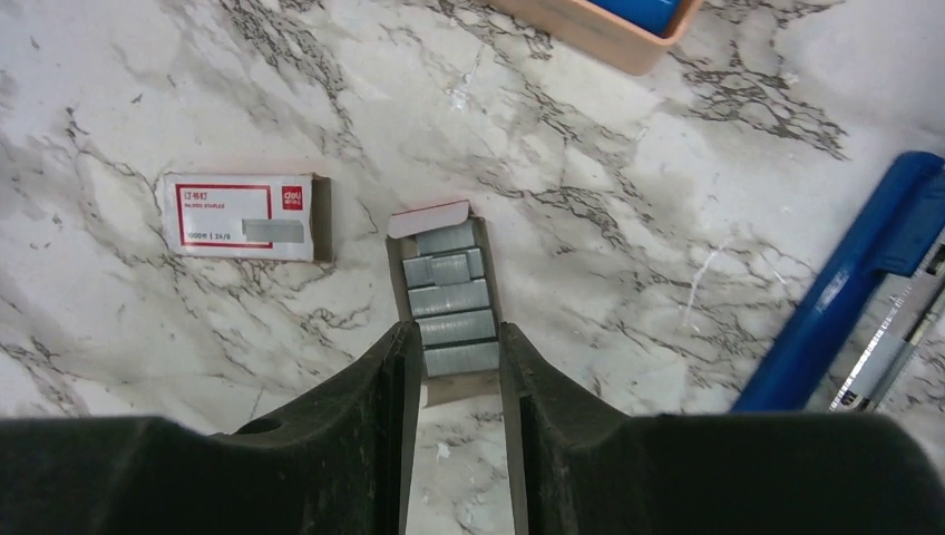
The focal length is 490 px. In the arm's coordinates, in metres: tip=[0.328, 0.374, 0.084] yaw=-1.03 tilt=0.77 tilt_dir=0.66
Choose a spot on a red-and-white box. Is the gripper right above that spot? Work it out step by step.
Red-and-white box: at (244, 216)
Spot straight below the gripper: (480, 299)
Gap right in the image ≈ -0.101 m
Gap up in the image ≈ 0.036 m
Image right, in the arm's axes = (cos(yaw), sin(yaw)) = (cos(-1.03), sin(-1.03)) = (0.515, -0.857)
Image up, in the arm's axes = (-sin(yaw), cos(yaw)) = (0.857, 0.515)
Move = gap right × image right + gap up × image up = -0.101 × (0.515, -0.857) + 0.036 × (0.857, 0.515) = (-0.021, 0.105) m
Target = tip + move = (0.328, 0.374) + (-0.021, 0.105) = (0.307, 0.479) m
Length of the move = √((-0.021)² + 0.105²) = 0.107 m
Lined up (within 0.02 m)? 0.107 ≥ 0.02, so no
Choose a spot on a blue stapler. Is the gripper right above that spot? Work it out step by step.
Blue stapler: at (884, 247)
Spot straight below the gripper: (480, 299)
Gap right in the image ≈ 0.152 m
Gap up in the image ≈ 0.023 m
Image right, in the arm's axes = (cos(yaw), sin(yaw)) = (cos(-1.03), sin(-1.03)) = (0.515, -0.857)
Image up, in the arm's axes = (-sin(yaw), cos(yaw)) = (0.857, 0.515)
Move = gap right × image right + gap up × image up = 0.152 × (0.515, -0.857) + 0.023 × (0.857, 0.515) = (0.098, -0.118) m
Target = tip + move = (0.328, 0.374) + (0.098, -0.118) = (0.426, 0.256) m
Length of the move = √(0.098² + (-0.118)²) = 0.153 m
Lined up (within 0.02 m)? 0.153 ≥ 0.02, so no
